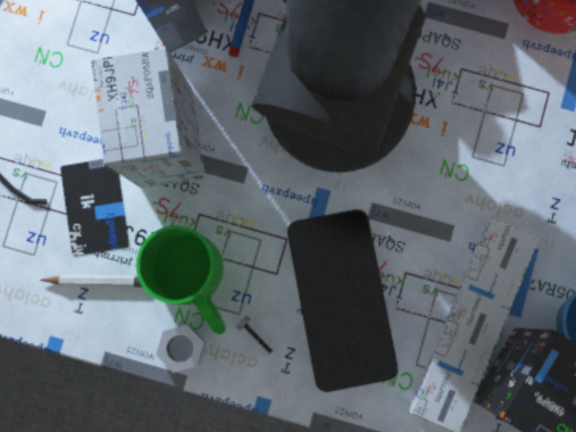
The pencil @ (94,281) lies at a distance from the box @ (473,325) of about 346 mm.
The segment joining pixel (191,330) and the card @ (94,207) has a length of 149 mm.
The z-distance from the camera to the card @ (94,207) is 1080 mm.
The pencil @ (94,281) sits 1065 mm from the camera.
